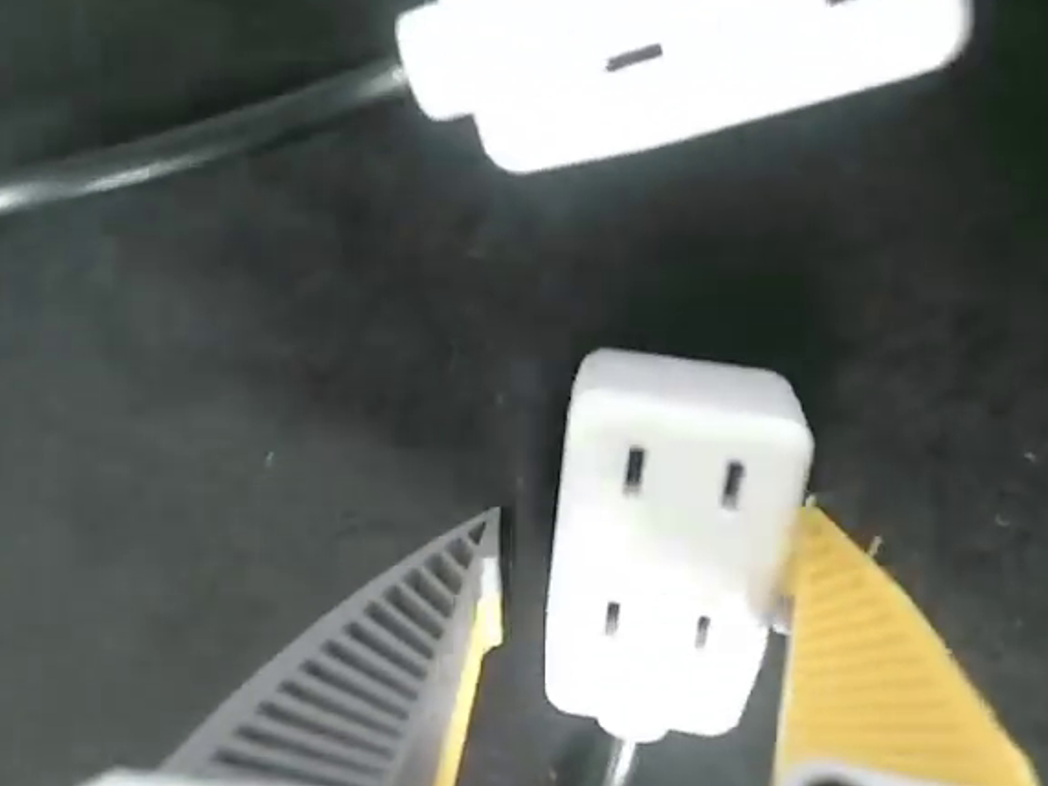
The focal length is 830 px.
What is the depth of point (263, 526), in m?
0.138
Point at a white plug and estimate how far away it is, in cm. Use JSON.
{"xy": [687, 454], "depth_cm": 10.7}
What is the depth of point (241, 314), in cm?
12.3
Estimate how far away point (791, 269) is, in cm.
11.1
